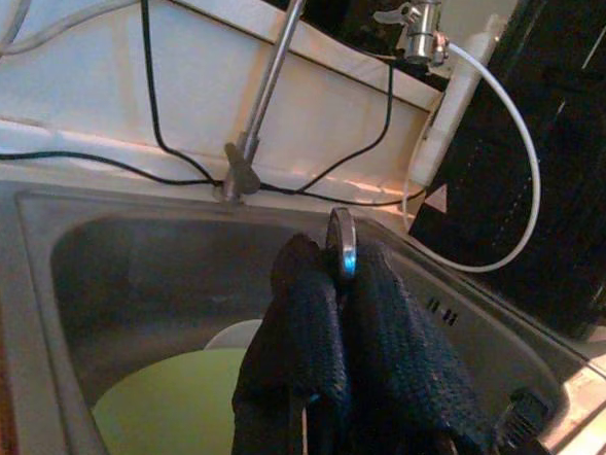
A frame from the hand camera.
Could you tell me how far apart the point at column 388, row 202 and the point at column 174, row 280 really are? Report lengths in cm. 47.1 cm.
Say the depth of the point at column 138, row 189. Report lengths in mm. 474 mm.
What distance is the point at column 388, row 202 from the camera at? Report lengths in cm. 82.0 cm.
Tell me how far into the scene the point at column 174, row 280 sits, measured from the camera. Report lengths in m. 0.494 m.
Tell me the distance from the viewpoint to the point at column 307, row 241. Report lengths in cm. 9.6 cm.
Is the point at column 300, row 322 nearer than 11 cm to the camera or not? Yes.
